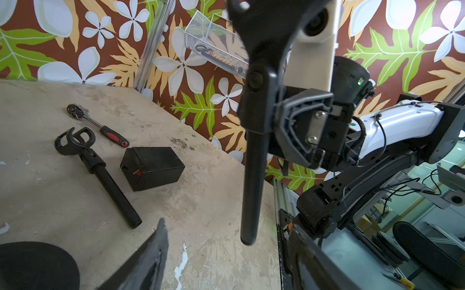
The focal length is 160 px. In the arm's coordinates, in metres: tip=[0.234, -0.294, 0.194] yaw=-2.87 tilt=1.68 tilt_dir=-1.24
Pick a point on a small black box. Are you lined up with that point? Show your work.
Small black box: at (152, 166)
Where the gripper would land, going straight down: below the image
Offset right in the image ≈ -0.101 m
Offset up in the image ≈ 0.206 m
Image right, in the arm's axes = (cos(yaw), sin(yaw)) = (cos(-2.87), sin(-2.87)) = (-0.963, -0.268)
Image up, in the arm's axes = (-sin(yaw), cos(yaw)) = (0.268, -0.963)
Move = offset right × image right + offset up × image up = -0.101 × (-0.963, -0.268) + 0.206 × (0.268, -0.963) = (0.152, -0.171) m
Goal = tip + move = (0.234, -0.294) + (0.152, -0.171) = (0.386, -0.465) m
Distance to move = √(0.152² + (-0.171)²) = 0.229 m
Lined up (within 0.02 m)? 0.229 ≥ 0.02, so no
